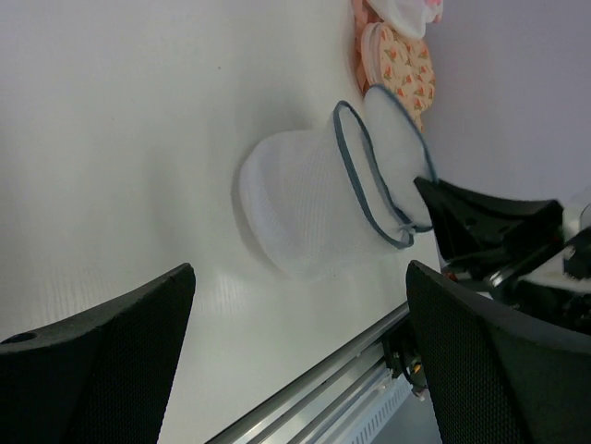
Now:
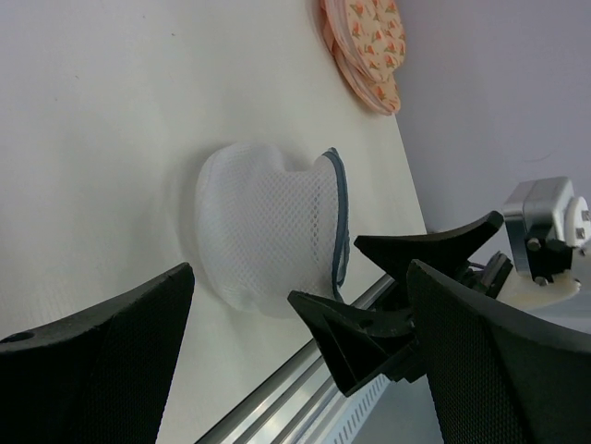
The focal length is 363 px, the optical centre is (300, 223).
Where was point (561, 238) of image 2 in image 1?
moved
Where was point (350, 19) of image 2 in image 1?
[383, 63]
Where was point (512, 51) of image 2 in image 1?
[538, 104]
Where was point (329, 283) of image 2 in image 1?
moved
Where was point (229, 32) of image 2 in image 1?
[269, 68]
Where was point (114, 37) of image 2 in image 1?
[168, 68]
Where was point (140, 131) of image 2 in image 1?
[181, 152]
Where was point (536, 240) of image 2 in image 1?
moved
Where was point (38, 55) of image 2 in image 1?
[104, 81]
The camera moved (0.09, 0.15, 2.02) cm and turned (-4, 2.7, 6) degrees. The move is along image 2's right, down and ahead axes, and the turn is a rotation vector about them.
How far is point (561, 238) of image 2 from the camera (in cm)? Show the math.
Same point in image 1: it moved, so can't triangulate
Estimated depth ≈ 16.5 cm
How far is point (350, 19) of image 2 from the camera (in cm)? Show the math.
Same point in image 1: (383, 63)
Lens distortion: small
Corrected for the turn = (383, 63) rotated by (4, -2.7, -6) degrees = (349, 26)
Parallax in y = 26 − 19 = 7 px, too small to triangulate
Estimated depth ≈ 56.9 cm
